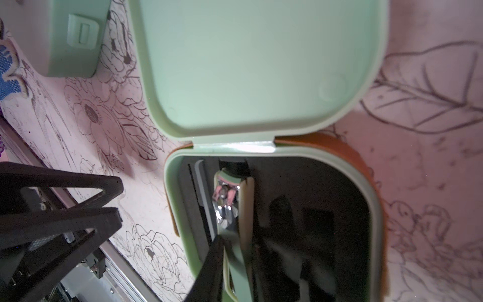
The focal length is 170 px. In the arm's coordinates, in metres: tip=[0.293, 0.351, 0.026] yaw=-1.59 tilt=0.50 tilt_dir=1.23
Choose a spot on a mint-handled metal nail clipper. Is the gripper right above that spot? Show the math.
Mint-handled metal nail clipper: pixel (230, 206)
Where the gripper would land: (238, 244)
Offset right in the picture ~ -0.002 m
Offset up in the picture ~ 0.027 m
Picture right, in the arm's axes = (cos(yaw), sin(yaw)) = (cos(-1.59), sin(-1.59)) = (-0.019, -1.000)
Picture up, in the arm's axes = (-sin(yaw), cos(yaw)) = (1.000, -0.019)
Move = offset right * picture right + offset up * picture up = -0.002 * (-0.019, -1.000) + 0.027 * (1.000, -0.019) = (0.027, 0.001) m
Target = tip + move = (0.293, 0.351) + (0.027, 0.001) = (0.320, 0.352) m
Length of the move = sqrt(0.027**2 + 0.001**2) = 0.027 m
Lined up (within 0.02 m)? 0.027 >= 0.02, so no
